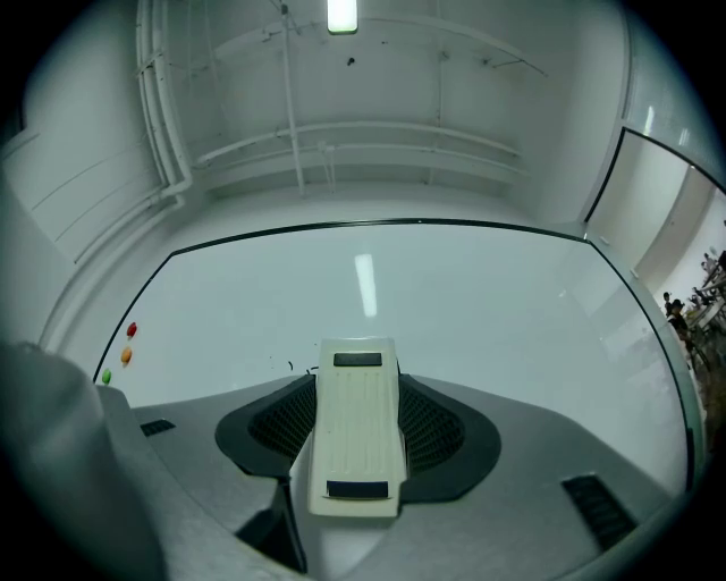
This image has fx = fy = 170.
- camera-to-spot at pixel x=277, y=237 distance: 289 mm.
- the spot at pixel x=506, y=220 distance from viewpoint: 1203 mm.
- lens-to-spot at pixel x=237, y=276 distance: 225 mm.
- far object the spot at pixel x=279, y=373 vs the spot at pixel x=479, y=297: The spot at pixel x=479, y=297.
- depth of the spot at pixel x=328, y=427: 82 mm.
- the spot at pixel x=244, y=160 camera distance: 1351 mm.
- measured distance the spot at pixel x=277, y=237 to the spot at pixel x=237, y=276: 105 mm.
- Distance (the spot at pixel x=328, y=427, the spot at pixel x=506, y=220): 1885 mm.
